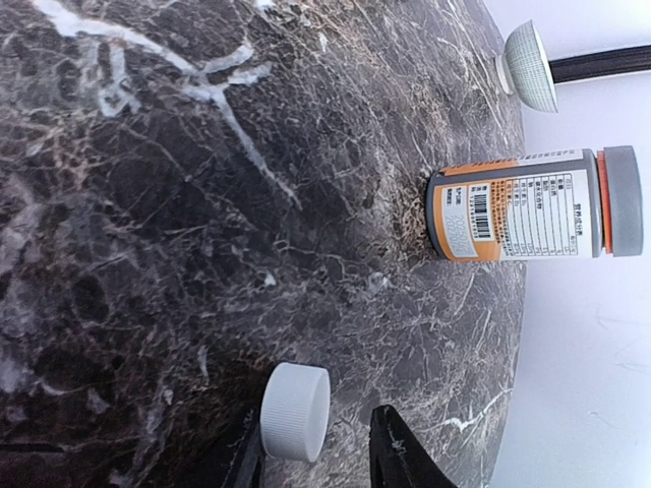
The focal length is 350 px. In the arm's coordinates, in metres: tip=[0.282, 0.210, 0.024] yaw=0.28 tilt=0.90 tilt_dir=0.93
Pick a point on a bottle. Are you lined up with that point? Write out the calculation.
Bottle: pixel (556, 203)
Going straight down, the gripper lands at: (317, 421)
Offset right in the image ≈ 0.091 m
Offset up in the image ≈ 0.070 m
Image right, in the arm's axes = (cos(yaw), sin(yaw)) = (cos(0.28), sin(0.28)) = (0.961, 0.276)
Image up, in the arm's axes = (-sin(yaw), cos(yaw)) = (-0.276, 0.961)
Move = offset right · image right + offset up · image up = 0.091 · (0.961, 0.276) + 0.070 · (-0.276, 0.961) = (0.068, 0.092) m
New position = tip + move = (0.282, 0.210) + (0.068, 0.092) = (0.350, 0.302) m
Length of the move = √(0.068² + 0.092²) = 0.114 m
Lined up (within 0.02 m)? 0.114 ≥ 0.02, so no
